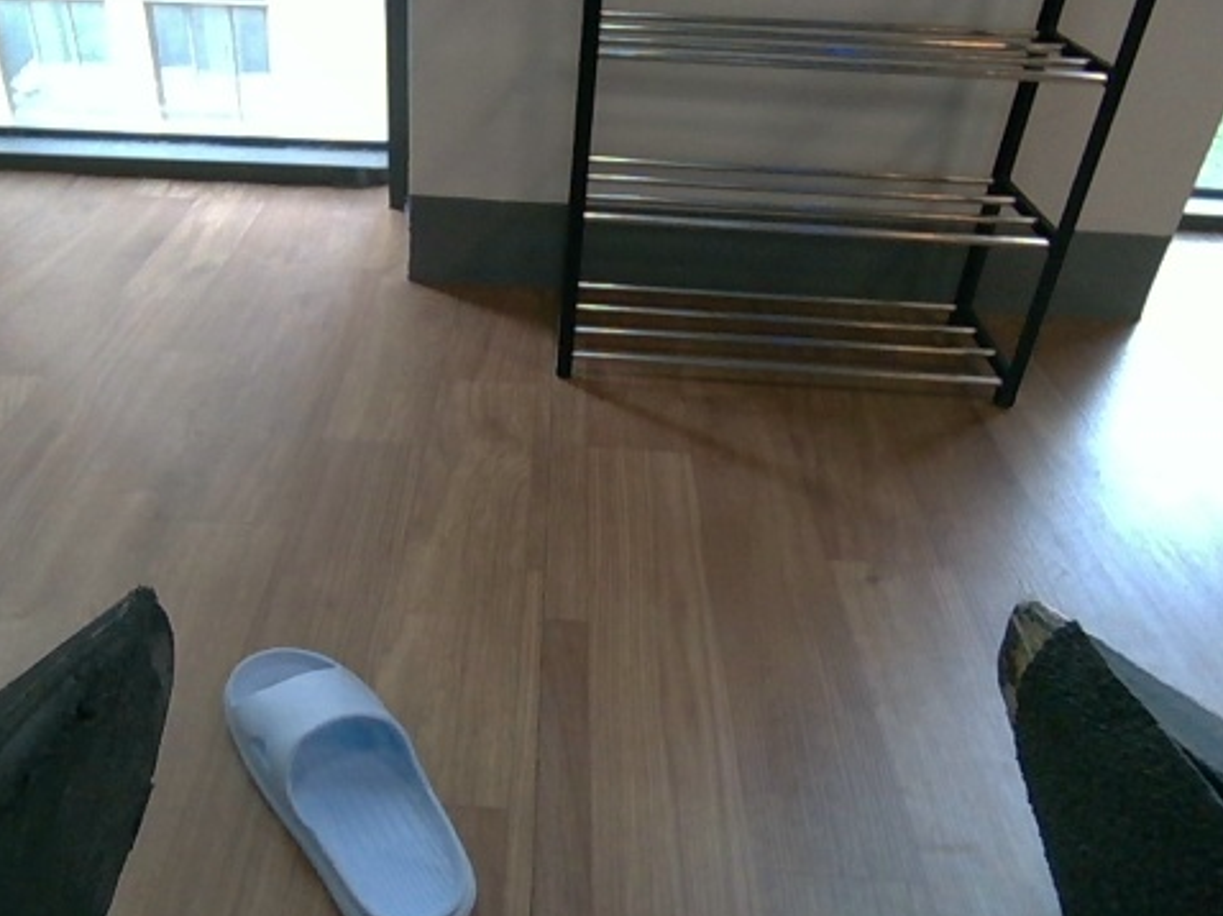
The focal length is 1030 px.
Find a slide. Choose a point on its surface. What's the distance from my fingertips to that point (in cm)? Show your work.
Where the fingertips would meet: pixel (575, 626), depth ≈ 10.2 cm
Slide: pixel (351, 799), depth ≈ 63.8 cm
Ahead = object depth - fingertip depth = 63.8 - 10.2 = 53.6 cm
Right of the fingertips ≈ -9.3 cm
Down from the fingertips ≈ 22.2 cm
Straight-line distance = √(ahead² + right² + down²) = √(53.6² + (-9.3)² + 22.2²) = 58.8 cm
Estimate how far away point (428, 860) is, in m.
0.61
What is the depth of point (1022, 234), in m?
1.19
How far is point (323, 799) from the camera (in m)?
0.64
